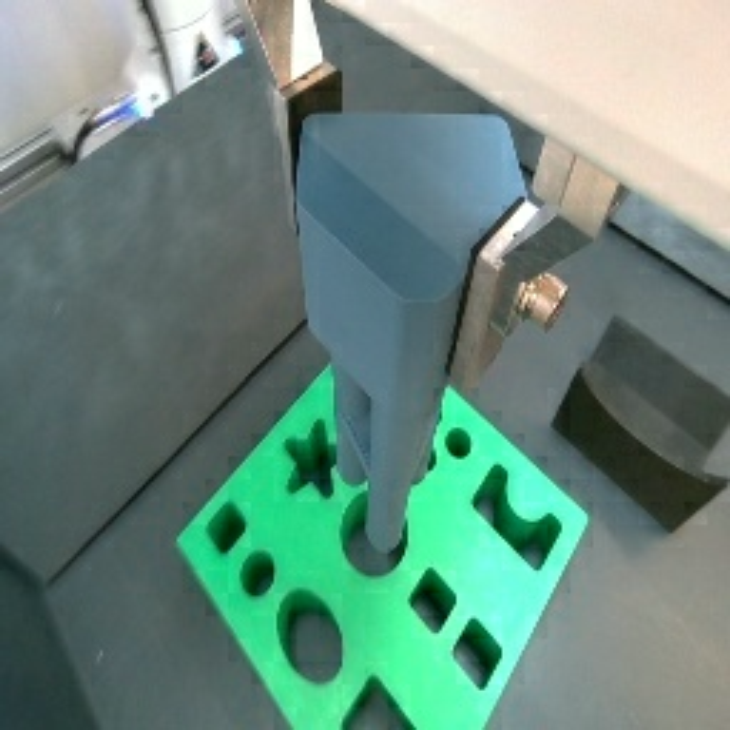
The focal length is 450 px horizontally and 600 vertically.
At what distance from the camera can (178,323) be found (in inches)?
15.67

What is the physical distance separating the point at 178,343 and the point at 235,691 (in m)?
0.225

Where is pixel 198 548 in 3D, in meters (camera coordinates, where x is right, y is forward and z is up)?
(-0.123, 0.346, -0.105)

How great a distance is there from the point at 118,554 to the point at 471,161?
15.68 inches

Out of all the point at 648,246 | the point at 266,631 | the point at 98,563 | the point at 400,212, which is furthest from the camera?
the point at 648,246

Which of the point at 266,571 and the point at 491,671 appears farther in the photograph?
the point at 266,571

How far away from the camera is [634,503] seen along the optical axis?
1.302ft

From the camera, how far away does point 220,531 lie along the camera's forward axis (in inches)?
14.59

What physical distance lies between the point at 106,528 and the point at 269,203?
0.896 ft

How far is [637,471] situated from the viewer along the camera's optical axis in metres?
0.379

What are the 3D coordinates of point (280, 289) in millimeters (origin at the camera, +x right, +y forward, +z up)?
(-79, 469, 62)

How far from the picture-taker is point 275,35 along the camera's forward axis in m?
0.135

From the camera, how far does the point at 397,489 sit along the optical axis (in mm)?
198

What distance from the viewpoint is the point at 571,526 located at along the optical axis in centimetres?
34.1

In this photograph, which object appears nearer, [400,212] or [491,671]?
[400,212]

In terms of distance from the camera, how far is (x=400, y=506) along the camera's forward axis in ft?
0.704

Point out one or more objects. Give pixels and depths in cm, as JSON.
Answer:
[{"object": "green block", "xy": [389, 617], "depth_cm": 31.8}]
